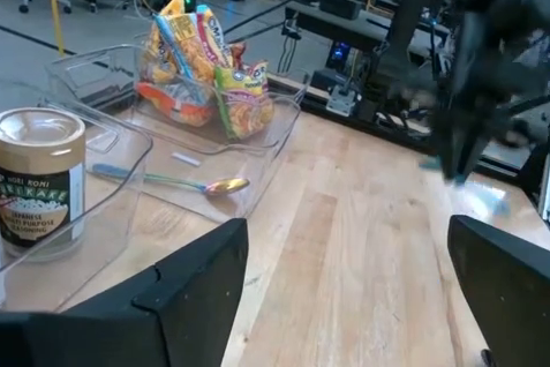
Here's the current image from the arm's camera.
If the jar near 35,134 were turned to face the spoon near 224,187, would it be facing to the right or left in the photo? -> right
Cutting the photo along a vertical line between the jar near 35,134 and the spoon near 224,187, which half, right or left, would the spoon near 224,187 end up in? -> right
